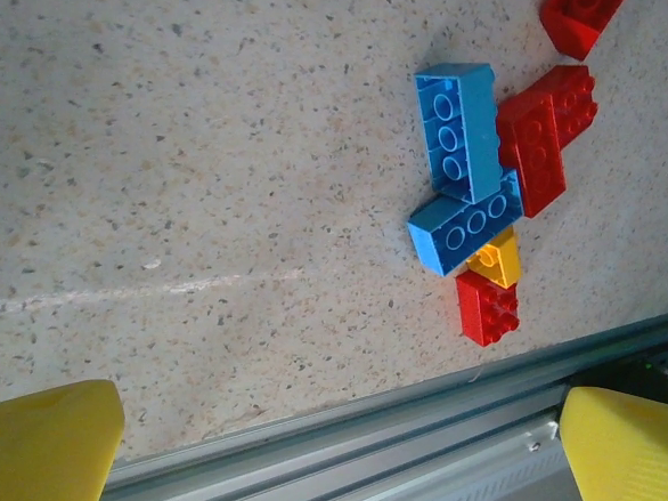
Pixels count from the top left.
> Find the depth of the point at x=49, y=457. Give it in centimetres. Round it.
approx. 7 cm
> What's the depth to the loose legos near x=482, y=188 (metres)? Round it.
approx. 0.22 m
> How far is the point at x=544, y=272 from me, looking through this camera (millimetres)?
approx. 326 mm
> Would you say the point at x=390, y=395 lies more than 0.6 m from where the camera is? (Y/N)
N
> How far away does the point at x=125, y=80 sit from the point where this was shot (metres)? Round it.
approx. 0.16 m
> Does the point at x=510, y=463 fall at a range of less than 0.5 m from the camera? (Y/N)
Y
